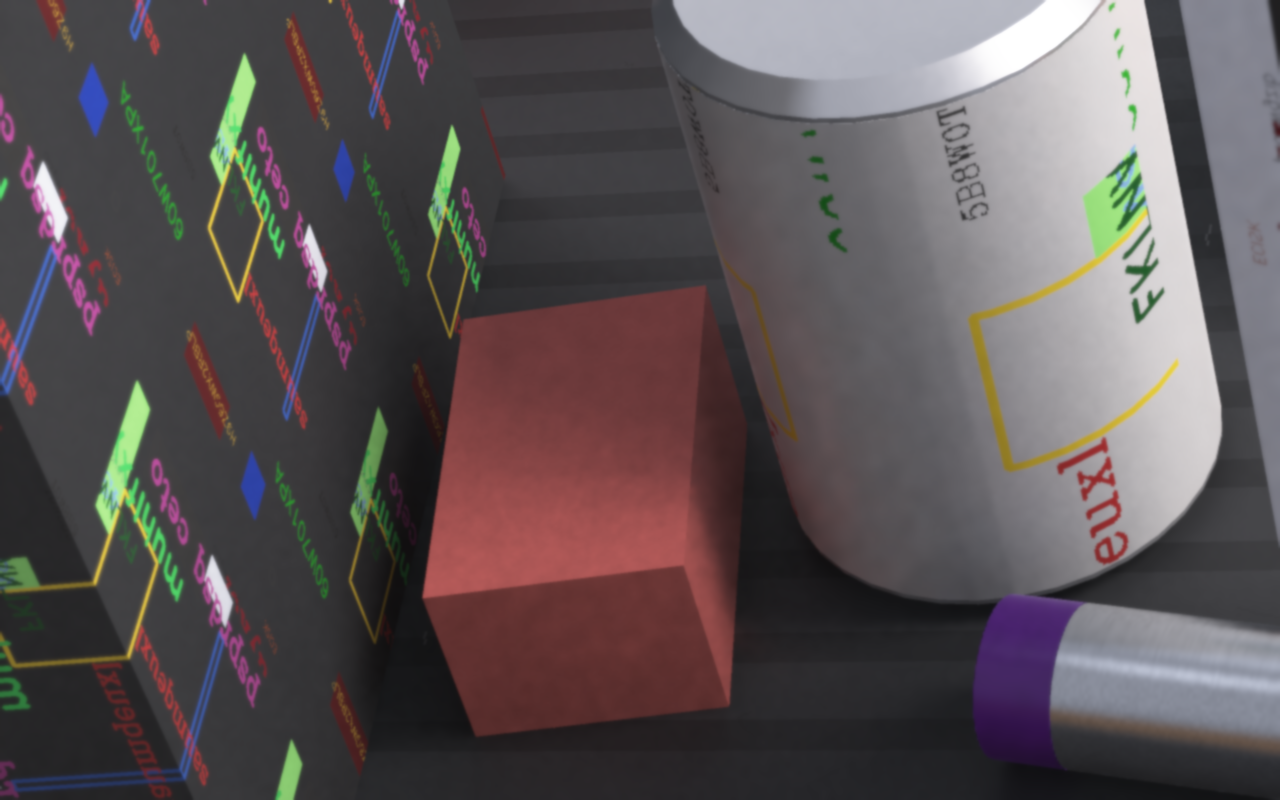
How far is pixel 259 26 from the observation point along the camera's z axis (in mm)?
636

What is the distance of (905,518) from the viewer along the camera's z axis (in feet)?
2.079

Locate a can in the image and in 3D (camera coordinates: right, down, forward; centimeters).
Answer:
(955, 278), at (4.8, -1.8, 59.7)

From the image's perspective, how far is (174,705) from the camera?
0.575 m

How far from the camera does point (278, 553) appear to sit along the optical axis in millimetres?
623

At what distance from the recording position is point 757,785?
630 millimetres

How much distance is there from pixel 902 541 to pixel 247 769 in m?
0.113

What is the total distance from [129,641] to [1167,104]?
0.848ft

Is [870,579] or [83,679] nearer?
[83,679]

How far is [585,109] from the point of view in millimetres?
775

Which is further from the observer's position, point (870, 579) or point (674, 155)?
point (674, 155)

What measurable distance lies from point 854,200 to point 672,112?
183 millimetres

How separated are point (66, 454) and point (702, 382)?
146mm

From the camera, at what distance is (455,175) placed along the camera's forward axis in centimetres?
73.2

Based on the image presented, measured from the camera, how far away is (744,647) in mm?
654

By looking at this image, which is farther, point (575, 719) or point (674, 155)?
point (674, 155)

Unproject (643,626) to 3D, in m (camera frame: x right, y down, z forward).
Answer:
(0.001, 0.036, 0.633)

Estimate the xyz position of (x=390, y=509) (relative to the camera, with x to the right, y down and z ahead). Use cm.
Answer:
(-4.3, 1.9, 67.9)
